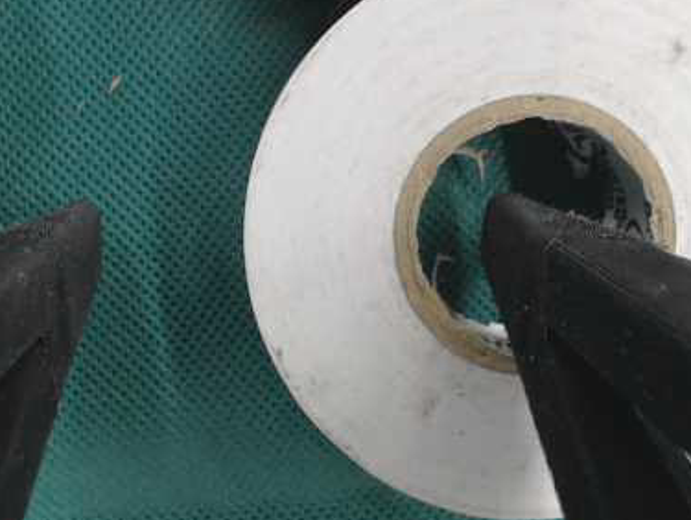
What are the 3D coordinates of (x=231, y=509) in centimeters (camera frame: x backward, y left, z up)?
(-17.3, 1.7, -3.6)

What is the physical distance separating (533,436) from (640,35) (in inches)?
2.07

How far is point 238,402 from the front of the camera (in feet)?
0.560

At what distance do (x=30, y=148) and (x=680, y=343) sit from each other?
0.100m

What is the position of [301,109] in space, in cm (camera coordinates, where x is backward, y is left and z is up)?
(-14.7, 0.6, 1.9)

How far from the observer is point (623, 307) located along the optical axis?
11.3 centimetres

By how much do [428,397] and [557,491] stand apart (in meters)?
0.019

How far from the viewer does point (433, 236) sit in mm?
169

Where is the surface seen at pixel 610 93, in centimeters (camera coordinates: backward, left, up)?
(-15.0, -3.4, 2.1)

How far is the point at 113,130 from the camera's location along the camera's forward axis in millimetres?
165

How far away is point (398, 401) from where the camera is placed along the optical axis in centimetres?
15.3

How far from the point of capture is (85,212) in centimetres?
15.1

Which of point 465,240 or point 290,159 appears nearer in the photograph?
point 290,159

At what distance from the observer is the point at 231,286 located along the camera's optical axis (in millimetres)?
169

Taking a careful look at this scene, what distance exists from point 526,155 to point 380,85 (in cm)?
3.1

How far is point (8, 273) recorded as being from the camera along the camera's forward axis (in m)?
0.115

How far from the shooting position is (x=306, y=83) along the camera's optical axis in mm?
147

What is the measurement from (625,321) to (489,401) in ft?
0.142

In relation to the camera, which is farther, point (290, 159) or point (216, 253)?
point (216, 253)

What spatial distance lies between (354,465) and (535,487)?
0.029m
